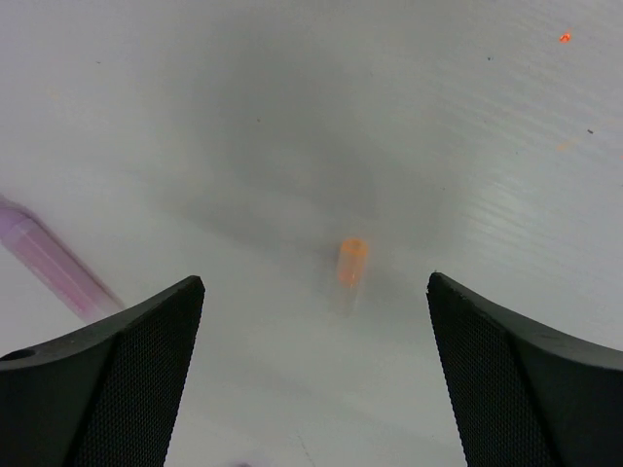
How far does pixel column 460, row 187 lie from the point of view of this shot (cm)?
Around 16.2 centimeters.

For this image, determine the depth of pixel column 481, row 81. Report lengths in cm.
Around 14.3 centimeters.

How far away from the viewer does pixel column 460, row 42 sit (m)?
Around 0.139 meters.

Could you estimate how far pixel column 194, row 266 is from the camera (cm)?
Around 20.8 centimeters.

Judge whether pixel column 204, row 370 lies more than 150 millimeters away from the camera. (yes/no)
Yes.

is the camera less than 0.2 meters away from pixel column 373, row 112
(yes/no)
Yes.

